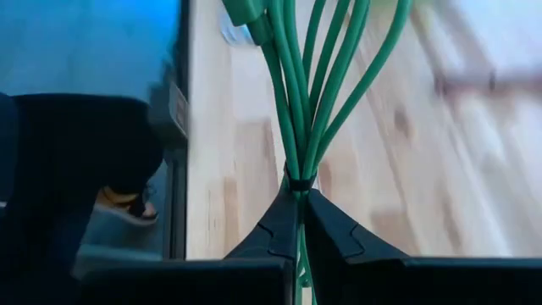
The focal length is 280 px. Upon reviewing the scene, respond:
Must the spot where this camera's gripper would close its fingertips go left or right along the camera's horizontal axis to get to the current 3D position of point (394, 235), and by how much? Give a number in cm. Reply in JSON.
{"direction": "right", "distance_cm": 10.7}

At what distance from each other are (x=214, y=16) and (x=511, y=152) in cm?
42.0

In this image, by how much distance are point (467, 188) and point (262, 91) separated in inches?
10.14

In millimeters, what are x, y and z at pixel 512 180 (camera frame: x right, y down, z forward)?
(262, 30, 303)

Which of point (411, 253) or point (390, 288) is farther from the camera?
point (411, 253)

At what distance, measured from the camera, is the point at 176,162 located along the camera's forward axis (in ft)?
0.97

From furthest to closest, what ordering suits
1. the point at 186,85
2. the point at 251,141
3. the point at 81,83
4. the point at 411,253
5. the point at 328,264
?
the point at 81,83, the point at 186,85, the point at 251,141, the point at 411,253, the point at 328,264

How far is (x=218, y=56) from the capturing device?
0.36 meters

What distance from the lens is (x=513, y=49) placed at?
0.38 metres

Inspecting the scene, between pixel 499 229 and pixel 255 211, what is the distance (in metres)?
0.25

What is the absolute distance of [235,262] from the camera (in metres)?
0.04

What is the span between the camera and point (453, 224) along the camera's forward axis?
28.1cm

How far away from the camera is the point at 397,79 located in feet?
1.17

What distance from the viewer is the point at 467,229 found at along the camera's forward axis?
27.9 cm

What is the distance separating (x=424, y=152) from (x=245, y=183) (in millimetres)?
207

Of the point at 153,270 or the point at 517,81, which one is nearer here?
the point at 153,270

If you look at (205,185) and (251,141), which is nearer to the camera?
(205,185)

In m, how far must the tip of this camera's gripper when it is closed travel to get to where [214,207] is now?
0.19

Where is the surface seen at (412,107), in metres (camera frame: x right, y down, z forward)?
(0.169, -0.057, 0.339)

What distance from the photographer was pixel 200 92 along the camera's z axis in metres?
0.34

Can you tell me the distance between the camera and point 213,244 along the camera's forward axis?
266 mm

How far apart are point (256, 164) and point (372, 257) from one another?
0.25m

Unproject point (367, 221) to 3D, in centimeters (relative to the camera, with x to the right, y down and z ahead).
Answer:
(9.3, 7.0, 27.9)

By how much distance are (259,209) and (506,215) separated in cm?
25.8

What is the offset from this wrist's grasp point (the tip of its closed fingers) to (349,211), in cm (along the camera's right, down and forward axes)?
(6.4, 4.2, 17.4)

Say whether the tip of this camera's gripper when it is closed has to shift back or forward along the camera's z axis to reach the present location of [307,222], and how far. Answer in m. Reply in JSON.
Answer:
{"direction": "back", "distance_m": 0.023}

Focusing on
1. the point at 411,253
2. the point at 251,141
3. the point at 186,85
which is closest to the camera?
the point at 411,253
